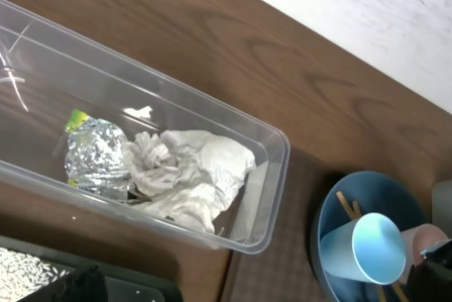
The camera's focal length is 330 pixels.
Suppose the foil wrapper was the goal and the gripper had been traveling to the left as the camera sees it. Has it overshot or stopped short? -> stopped short
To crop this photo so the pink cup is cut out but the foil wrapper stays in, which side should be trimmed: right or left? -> right
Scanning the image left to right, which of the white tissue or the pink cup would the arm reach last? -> the pink cup
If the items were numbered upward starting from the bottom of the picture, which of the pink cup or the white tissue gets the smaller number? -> the pink cup
